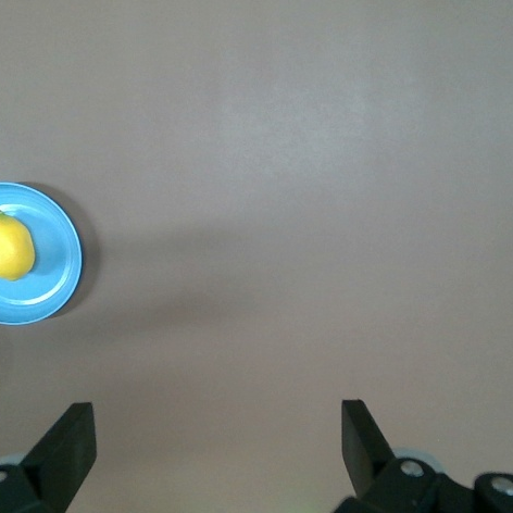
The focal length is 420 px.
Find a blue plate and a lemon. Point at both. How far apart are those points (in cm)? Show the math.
Blue plate: at (28, 300), depth ≈ 59.5 cm
Lemon: at (7, 247), depth ≈ 53.2 cm
Gap across the image ≈ 7.5 cm
Depth gap = 59.5 − 53.2 = 6.3 cm
Straight-line distance = √(gap across the image² + depth gap²) = √(7.5² + 6.3²) = 9.8 cm
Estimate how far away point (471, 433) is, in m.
0.66
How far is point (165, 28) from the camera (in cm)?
55.0
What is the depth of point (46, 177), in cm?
57.9
